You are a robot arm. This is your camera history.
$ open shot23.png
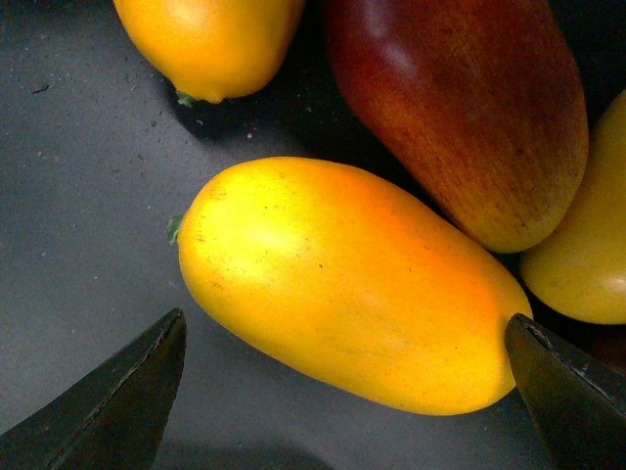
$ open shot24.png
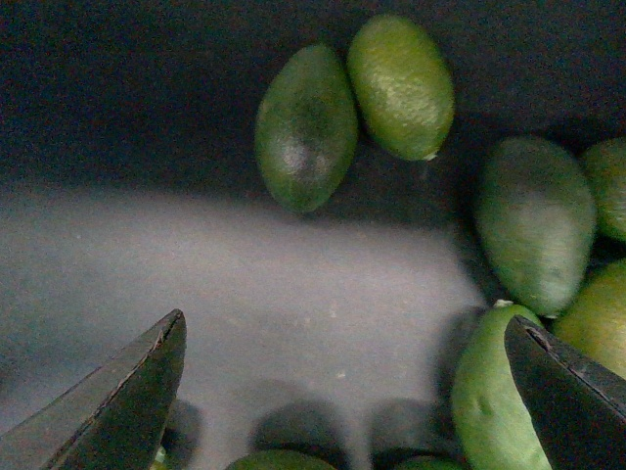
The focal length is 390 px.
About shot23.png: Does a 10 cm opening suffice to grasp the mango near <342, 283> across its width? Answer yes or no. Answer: Yes
